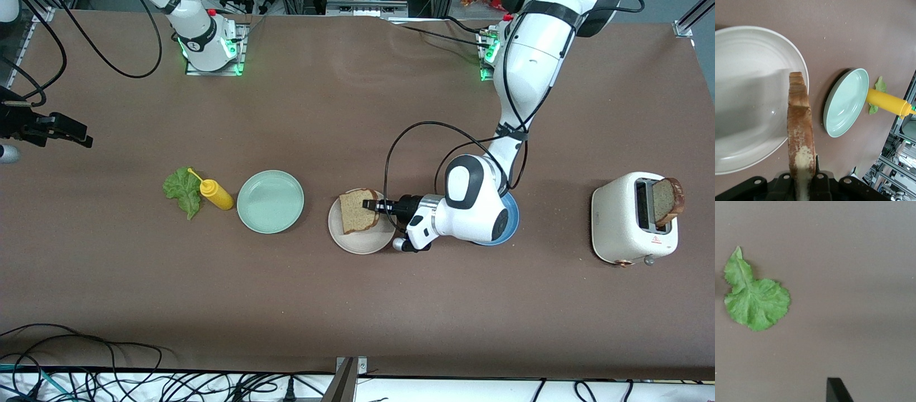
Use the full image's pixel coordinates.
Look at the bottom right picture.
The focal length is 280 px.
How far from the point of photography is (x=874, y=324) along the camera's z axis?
59.3 cm

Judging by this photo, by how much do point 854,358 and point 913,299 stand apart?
16.8cm

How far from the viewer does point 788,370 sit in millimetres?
599

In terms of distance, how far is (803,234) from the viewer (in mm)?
523

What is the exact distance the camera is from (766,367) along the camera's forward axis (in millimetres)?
591

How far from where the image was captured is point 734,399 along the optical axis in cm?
60.3

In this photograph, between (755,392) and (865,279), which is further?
(755,392)

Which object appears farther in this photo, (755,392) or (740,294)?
(755,392)

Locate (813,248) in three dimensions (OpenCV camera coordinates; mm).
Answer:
(-5, -101, 533)

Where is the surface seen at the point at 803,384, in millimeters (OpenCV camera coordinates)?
(-28, 178, 613)

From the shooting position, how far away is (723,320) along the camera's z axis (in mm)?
549

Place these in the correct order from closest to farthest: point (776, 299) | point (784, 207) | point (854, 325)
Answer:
point (784, 207), point (776, 299), point (854, 325)

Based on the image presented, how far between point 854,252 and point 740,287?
230mm

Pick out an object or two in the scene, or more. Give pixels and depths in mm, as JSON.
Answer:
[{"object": "lettuce", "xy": [754, 298], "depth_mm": 537}]

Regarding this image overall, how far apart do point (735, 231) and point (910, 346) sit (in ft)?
1.396

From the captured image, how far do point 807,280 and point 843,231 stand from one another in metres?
0.115

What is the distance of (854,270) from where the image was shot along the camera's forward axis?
0.556 meters

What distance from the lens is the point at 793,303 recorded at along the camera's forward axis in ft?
1.832
